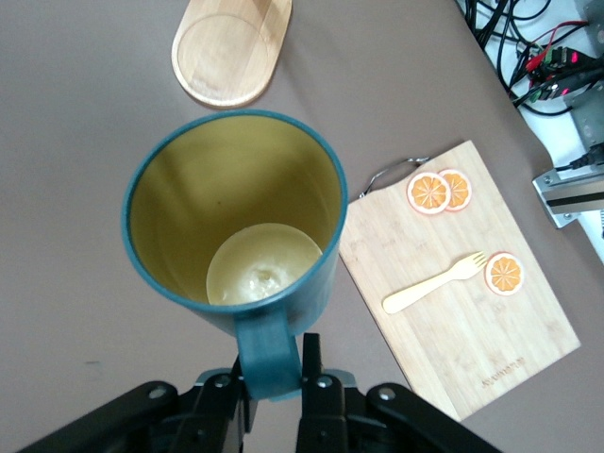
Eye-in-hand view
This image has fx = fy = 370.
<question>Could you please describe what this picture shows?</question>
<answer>A black gripper holds a blue mug with a yellowish inside above a grey surface, with wooden boards, a fork and orange slices nearby and some electronics in the corner.</answer>
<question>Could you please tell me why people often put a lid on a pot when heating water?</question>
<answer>A lid keeps heat and steam in, so the water boils sooner.</answer>
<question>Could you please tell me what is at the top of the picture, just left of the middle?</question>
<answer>It is a light wooden board or tray with a rounded end.</answer>
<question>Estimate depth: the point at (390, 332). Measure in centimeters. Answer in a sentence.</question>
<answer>From the lens, the point at (390, 332) is about 48.9 centimeters away.</answer>
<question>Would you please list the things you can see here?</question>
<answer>I can see a mug, a black gripper, a cutting board, a rounded wooden piece, a fork, three orange slices, and some cables and electronics.</answer>
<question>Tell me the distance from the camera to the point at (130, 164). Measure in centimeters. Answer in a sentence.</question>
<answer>Looking through the camera, the point at (130, 164) is about 48.2 centimeters away.</answer>
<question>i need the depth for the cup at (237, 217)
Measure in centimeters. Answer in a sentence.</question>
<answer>Seen from the camera, the cup at (237, 217) lies at a depth of 20.1 centimeters.</answer>
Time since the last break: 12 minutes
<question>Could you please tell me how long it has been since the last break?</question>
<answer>12 minutes.</answer>
